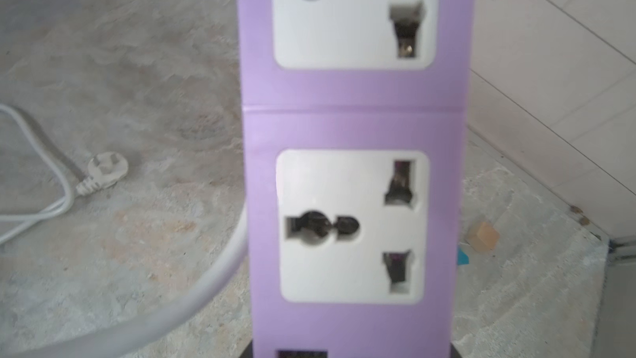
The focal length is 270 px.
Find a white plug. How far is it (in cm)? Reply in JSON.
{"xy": [108, 164], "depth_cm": 34.4}
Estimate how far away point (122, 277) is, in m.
0.30
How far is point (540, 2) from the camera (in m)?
0.32
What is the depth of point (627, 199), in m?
0.43
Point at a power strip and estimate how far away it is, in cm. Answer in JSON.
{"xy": [356, 3], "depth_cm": 5.8}
